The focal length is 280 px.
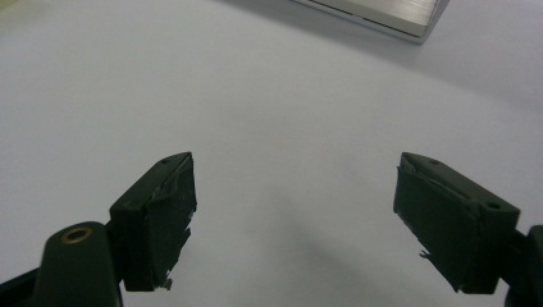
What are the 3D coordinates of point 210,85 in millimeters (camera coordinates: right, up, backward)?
(-41, 47, -191)

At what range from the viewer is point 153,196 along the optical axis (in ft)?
0.23

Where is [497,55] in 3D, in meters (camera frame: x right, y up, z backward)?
(0.192, 0.083, -0.234)

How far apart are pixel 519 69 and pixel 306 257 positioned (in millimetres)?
238

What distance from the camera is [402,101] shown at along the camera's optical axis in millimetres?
195

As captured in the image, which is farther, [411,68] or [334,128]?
[411,68]

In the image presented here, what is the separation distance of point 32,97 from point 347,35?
0.23 meters

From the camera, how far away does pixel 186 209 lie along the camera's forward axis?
9.0cm

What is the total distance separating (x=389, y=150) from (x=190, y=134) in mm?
121

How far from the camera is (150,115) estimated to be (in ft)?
0.56

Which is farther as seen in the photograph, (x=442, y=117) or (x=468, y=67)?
(x=468, y=67)

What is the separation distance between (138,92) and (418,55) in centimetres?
21.5

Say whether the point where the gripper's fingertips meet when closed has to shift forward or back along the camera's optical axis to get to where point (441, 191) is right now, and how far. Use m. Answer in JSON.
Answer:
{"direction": "back", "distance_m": 0.039}

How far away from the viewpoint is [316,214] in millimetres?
143

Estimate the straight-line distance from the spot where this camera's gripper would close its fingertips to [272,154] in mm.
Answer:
51

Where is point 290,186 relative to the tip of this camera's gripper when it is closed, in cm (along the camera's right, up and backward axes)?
(0.2, -1.1, -3.9)

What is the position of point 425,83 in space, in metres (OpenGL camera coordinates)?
(0.116, 0.052, -0.207)

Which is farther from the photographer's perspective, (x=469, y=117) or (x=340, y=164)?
(x=469, y=117)

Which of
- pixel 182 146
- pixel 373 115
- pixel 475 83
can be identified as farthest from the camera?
pixel 475 83

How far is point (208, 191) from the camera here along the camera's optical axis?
146mm

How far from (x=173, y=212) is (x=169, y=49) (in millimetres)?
168

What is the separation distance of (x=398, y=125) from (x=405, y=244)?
0.260ft

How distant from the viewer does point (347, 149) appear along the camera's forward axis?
168 millimetres

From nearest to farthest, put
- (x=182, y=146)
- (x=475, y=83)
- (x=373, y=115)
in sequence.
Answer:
(x=182, y=146)
(x=373, y=115)
(x=475, y=83)

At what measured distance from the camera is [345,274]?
0.419 ft

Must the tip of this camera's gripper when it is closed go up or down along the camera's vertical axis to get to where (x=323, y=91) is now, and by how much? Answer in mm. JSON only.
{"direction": "up", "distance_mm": 50}

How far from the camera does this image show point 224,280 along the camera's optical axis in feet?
0.40
